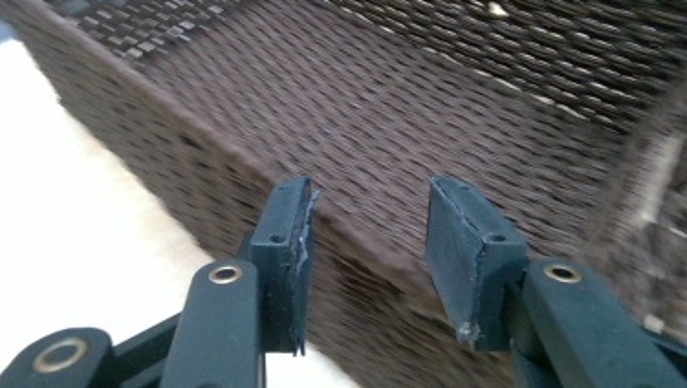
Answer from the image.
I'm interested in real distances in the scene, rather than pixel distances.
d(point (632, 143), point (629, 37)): 7 centimeters.
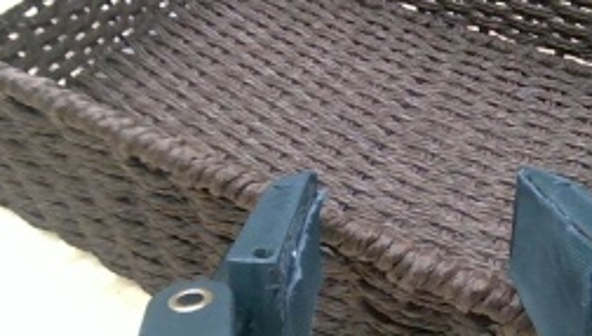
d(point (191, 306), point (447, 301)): 7 centimeters.
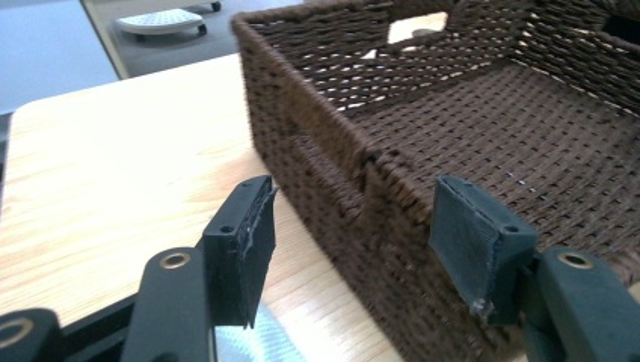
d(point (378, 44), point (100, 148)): 29 centimeters.
